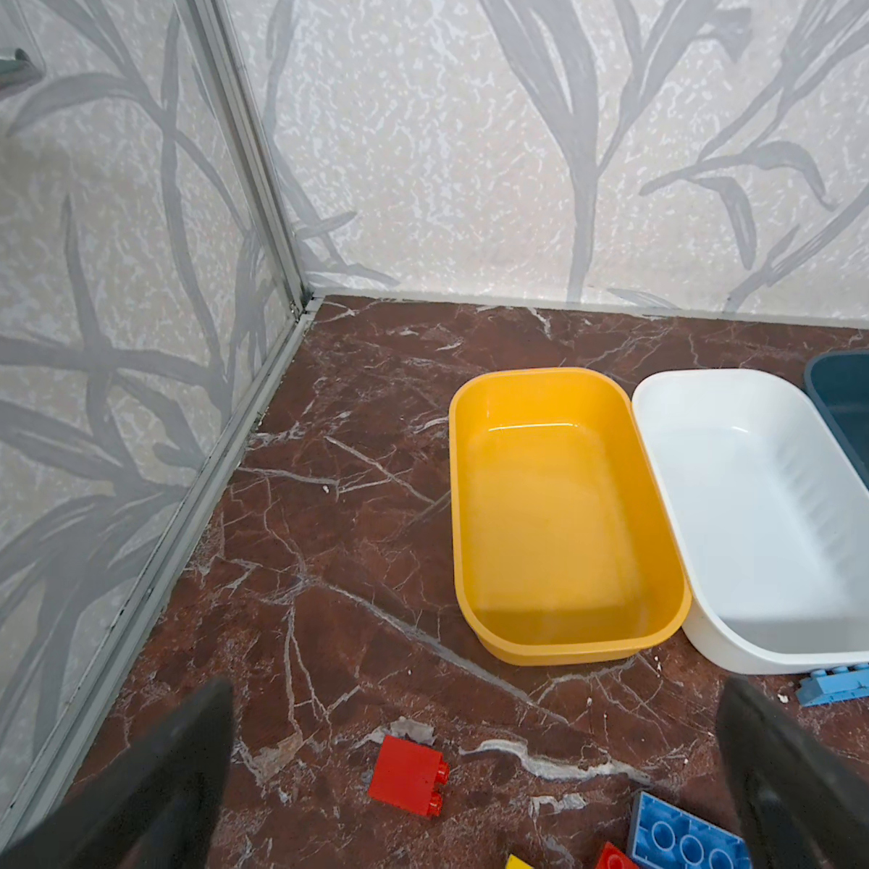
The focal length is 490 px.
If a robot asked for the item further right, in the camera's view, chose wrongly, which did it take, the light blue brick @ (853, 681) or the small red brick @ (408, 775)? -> the small red brick
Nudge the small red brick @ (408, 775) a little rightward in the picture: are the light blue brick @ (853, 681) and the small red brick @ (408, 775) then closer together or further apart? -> closer together
